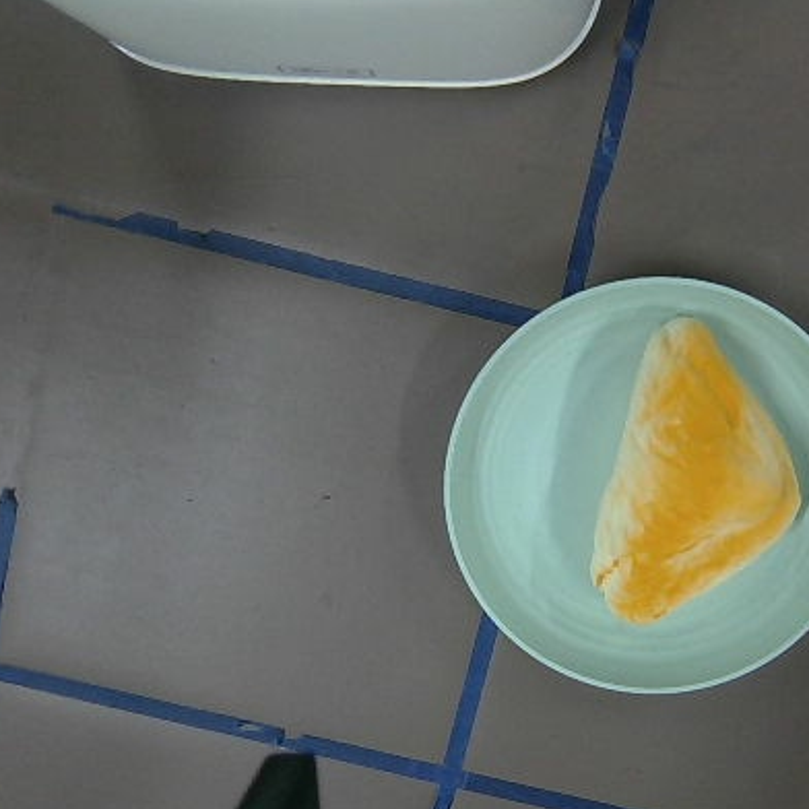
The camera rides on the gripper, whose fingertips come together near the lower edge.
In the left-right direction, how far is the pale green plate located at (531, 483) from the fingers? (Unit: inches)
left: 0.5
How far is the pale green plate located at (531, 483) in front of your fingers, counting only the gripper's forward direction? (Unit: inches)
12.1
